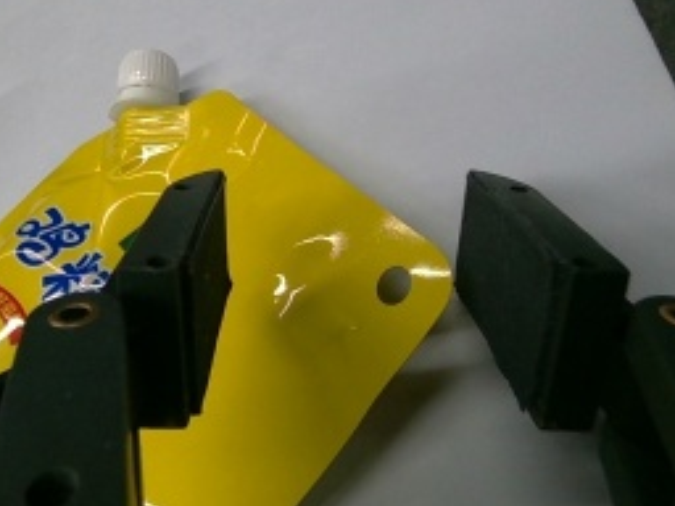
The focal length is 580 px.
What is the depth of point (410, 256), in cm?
10.6
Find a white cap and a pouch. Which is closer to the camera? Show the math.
White cap: pixel (146, 75), depth ≈ 18.8 cm
Pouch: pixel (288, 314), depth ≈ 12.6 cm
Depths: 12.6 < 18.8
Answer: pouch
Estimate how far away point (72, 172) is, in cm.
18.5
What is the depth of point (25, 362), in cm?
6.1
